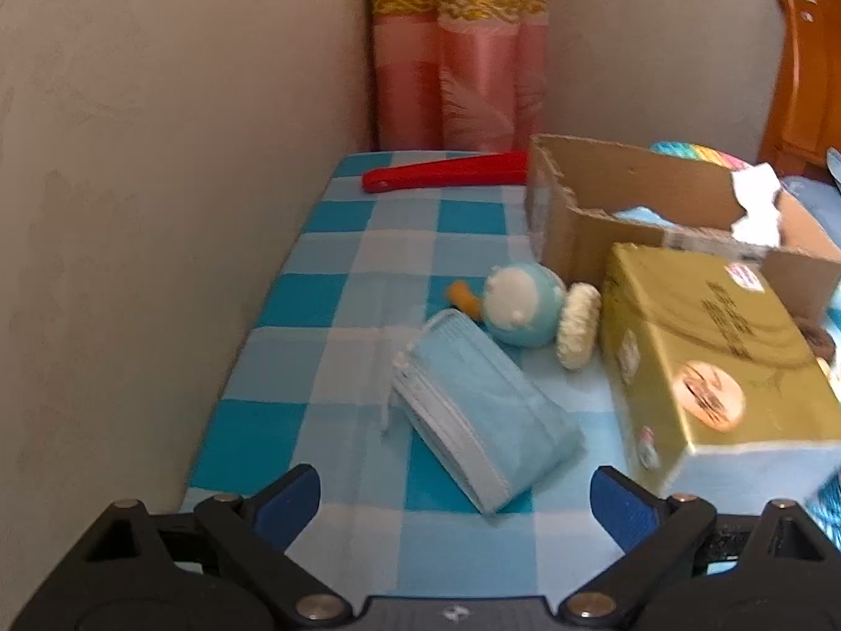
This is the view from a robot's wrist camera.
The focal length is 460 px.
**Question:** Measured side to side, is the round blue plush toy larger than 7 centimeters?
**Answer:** nope

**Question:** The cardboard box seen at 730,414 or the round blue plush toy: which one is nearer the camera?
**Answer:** the cardboard box

